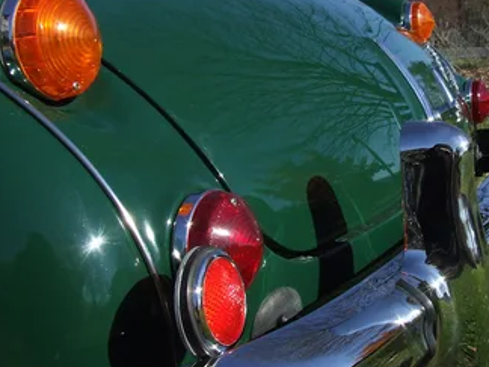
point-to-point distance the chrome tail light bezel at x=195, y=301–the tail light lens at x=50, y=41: 207 millimetres.
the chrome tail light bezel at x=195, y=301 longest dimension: 73 millimetres.
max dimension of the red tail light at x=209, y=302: 73 millimetres.
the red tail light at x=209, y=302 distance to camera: 808 millimetres.
